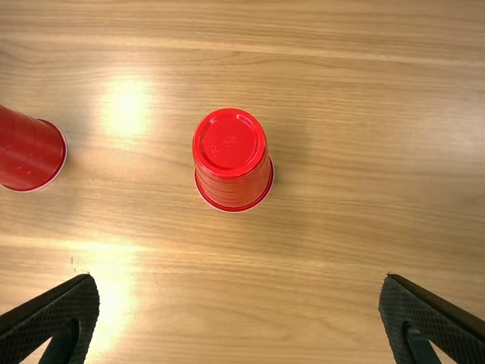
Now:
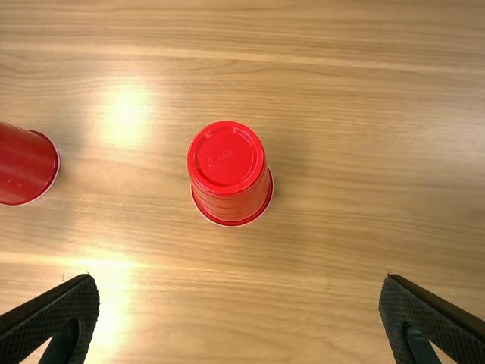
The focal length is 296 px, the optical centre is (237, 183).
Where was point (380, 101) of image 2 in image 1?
[378, 92]
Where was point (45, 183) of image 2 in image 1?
[53, 170]
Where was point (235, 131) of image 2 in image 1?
[238, 118]
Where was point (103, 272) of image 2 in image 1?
[110, 256]
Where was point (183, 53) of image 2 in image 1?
[186, 44]
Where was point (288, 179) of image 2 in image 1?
[288, 167]
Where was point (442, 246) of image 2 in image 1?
[436, 232]
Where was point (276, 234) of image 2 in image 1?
[276, 220]
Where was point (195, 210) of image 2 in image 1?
[198, 196]
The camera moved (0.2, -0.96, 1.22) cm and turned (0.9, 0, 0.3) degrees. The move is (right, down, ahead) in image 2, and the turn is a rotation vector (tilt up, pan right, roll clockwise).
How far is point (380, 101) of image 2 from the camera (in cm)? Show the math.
Same point in image 1: (378, 92)
Lens distortion: small
Corrected for the turn = (378, 92) rotated by (-0.9, 0, -0.3) degrees = (377, 96)
Disparity in y = 96 - 101 = -5 px, too small to triangulate
Depth: about 36.8 cm
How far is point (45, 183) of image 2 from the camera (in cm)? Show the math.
Same point in image 1: (53, 170)
Lens distortion: small
Corrected for the turn = (53, 170) rotated by (-0.9, 0, -0.3) degrees = (53, 176)
Disparity in x = 53 - 45 = 8 px, too small to triangulate
Depth: about 34.5 cm
